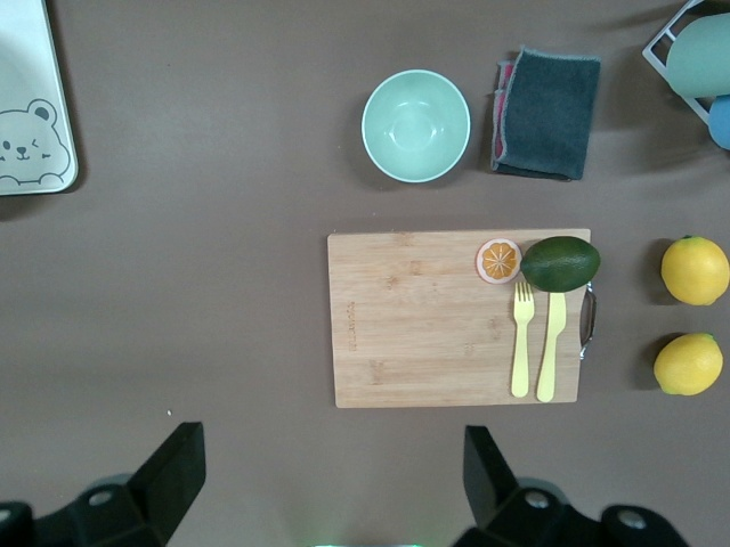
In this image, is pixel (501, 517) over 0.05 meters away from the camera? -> Yes.
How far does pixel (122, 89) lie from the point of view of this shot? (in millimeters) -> 534 millimeters.
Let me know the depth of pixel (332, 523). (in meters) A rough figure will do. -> 0.66 meters.
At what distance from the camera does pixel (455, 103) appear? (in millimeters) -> 493 millimeters.
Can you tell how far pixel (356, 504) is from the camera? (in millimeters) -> 649 millimeters.
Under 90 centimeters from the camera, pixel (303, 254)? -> Yes.
